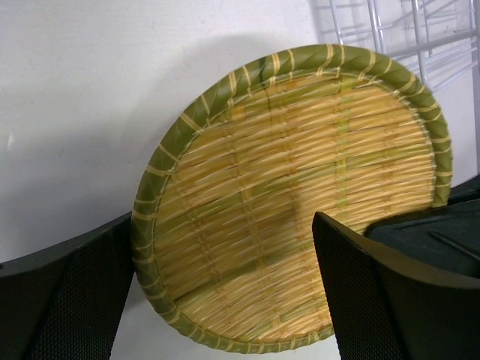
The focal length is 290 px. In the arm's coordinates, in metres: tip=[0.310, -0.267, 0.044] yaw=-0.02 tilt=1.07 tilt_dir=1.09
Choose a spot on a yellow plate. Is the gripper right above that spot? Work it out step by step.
Yellow plate: at (300, 180)
Where the gripper would land: (227, 216)
Error right in the image ≈ 0.022 m
Error up in the image ≈ 0.018 m
Image right, in the arm's axes = (cos(yaw), sin(yaw)) = (cos(-0.02), sin(-0.02)) = (1.000, -0.020)
Image up, in the arm's axes = (-sin(yaw), cos(yaw)) = (0.020, 1.000)
Move = error right · image right + error up · image up = 0.022 · (1.000, -0.020) + 0.018 · (0.020, 1.000) = (0.022, 0.018) m
New position = tip + move = (0.310, -0.267) + (0.022, 0.018) = (0.332, -0.249) m
Distance to move = √(0.022² + 0.018²) = 0.028 m
Lined up (within 0.02 m)? 0.028 ≥ 0.02, so no
